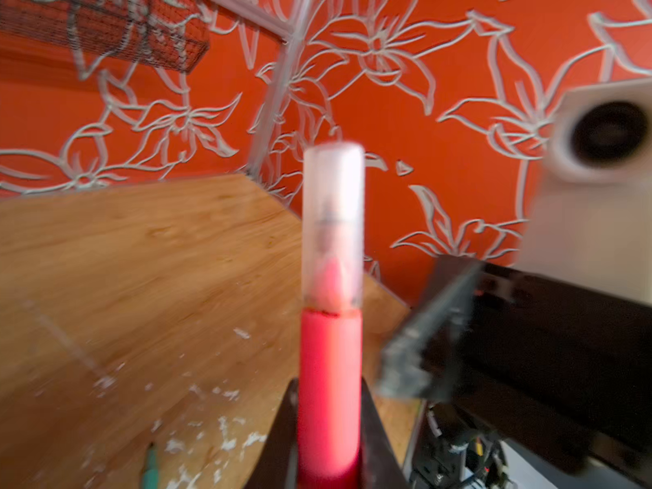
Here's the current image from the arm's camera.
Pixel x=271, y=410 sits 0.381 metres from the camera.
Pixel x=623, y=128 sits 0.095 metres from the camera.
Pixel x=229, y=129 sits 0.765 metres from the camera.
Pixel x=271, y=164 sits 0.899 metres from the camera.
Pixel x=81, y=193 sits 0.515 metres from the camera.
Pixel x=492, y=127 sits 0.589 metres from the camera.
